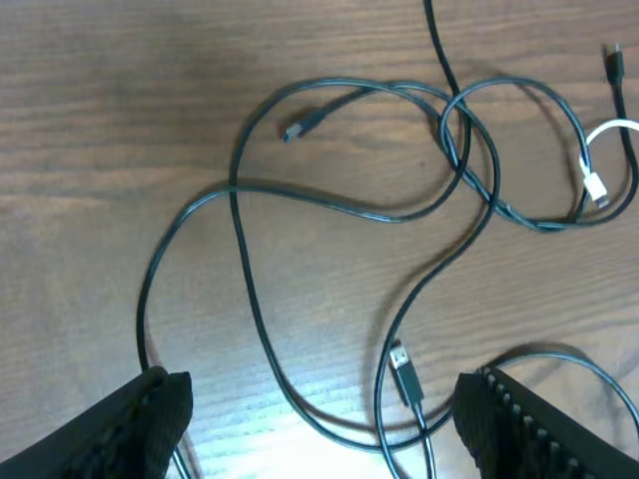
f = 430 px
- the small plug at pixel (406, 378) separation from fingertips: 21.2 centimeters.
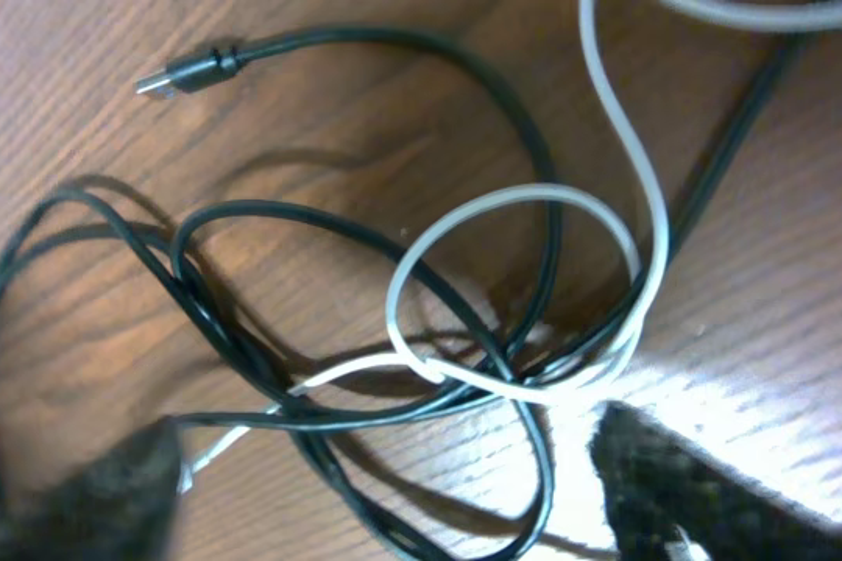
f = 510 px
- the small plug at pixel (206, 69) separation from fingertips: 14.3 centimeters.
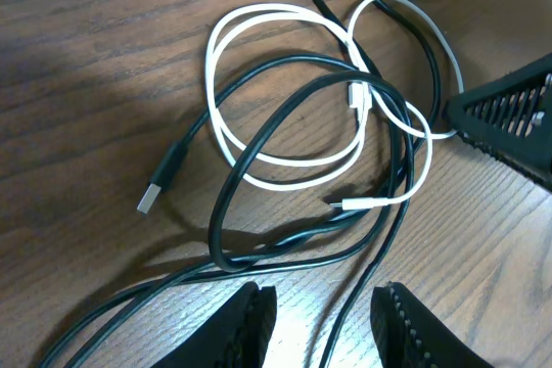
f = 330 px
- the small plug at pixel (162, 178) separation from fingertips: 9.9 centimeters.
